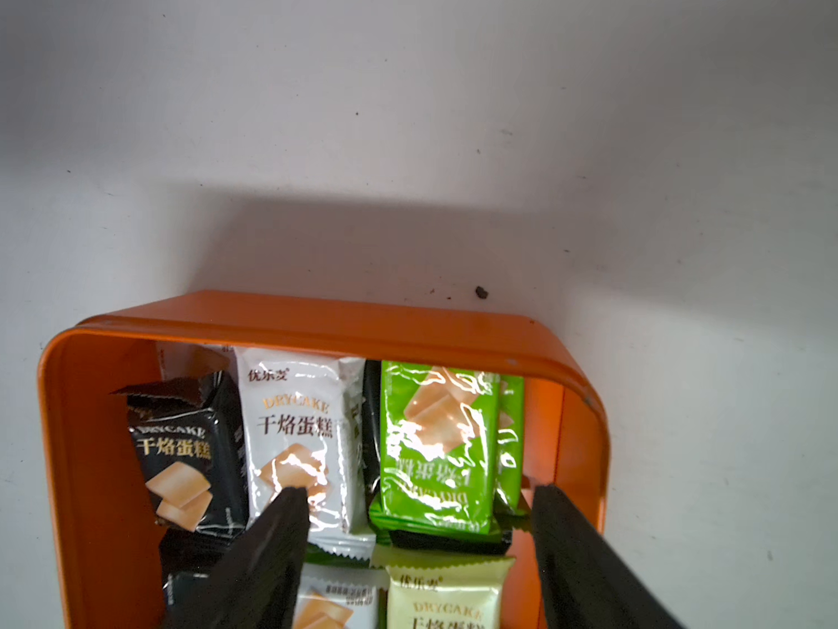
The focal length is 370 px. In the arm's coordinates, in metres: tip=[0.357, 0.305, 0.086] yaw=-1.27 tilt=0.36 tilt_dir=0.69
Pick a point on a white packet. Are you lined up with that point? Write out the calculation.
White packet: pixel (302, 391)
Spot straight below the gripper: (433, 427)
Offset right in the image ~ -0.049 m
Offset up in the image ~ 0.010 m
Image right, in the arm's axes = (cos(yaw), sin(yaw)) = (cos(-1.27), sin(-1.27)) = (0.296, -0.955)
Image up, in the arm's axes = (-sin(yaw), cos(yaw)) = (0.955, 0.296)
Move = offset right * image right + offset up * image up = -0.049 * (0.296, -0.955) + 0.010 * (0.955, 0.296) = (-0.005, 0.050) m
New position = tip + move = (0.357, 0.305) + (-0.005, 0.050) = (0.352, 0.355) m
Distance to move = sqrt((-0.005)**2 + 0.050**2) = 0.050 m
Lined up (within 0.02 m)? 0.050 >= 0.02, so no
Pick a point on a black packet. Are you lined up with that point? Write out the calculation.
Black packet: pixel (184, 414)
Spot straight below the gripper: (433, 427)
Offset right in the image ~ -0.094 m
Offset up in the image ~ 0.001 m
Image right, in the arm's axes = (cos(yaw), sin(yaw)) = (cos(-1.27), sin(-1.27)) = (0.296, -0.955)
Image up, in the arm's axes = (-sin(yaw), cos(yaw)) = (0.955, 0.296)
Move = offset right * image right + offset up * image up = -0.094 * (0.296, -0.955) + 0.001 * (0.955, 0.296) = (-0.027, 0.090) m
New position = tip + move = (0.357, 0.305) + (-0.027, 0.090) = (0.330, 0.395) m
Distance to move = sqrt((-0.027)**2 + 0.090**2) = 0.094 m
Lined up (within 0.02 m)? 0.094 >= 0.02, so no
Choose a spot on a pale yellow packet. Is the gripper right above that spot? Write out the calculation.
Pale yellow packet: pixel (446, 593)
Spot straight below the gripper: (433, 427)
Offset right in the image ~ 0.006 m
Offset up in the image ~ -0.063 m
Image right, in the arm's axes = (cos(yaw), sin(yaw)) = (cos(-1.27), sin(-1.27)) = (0.296, -0.955)
Image up, in the arm's axes = (-sin(yaw), cos(yaw)) = (0.955, 0.296)
Move = offset right * image right + offset up * image up = 0.006 * (0.296, -0.955) + (-0.063) * (0.955, 0.296) = (-0.058, -0.024) m
New position = tip + move = (0.357, 0.305) + (-0.058, -0.024) = (0.299, 0.281) m
Distance to move = sqrt((-0.058)**2 + (-0.024)**2) = 0.063 m
Lined up (within 0.02 m)? 0.063 >= 0.02, so no
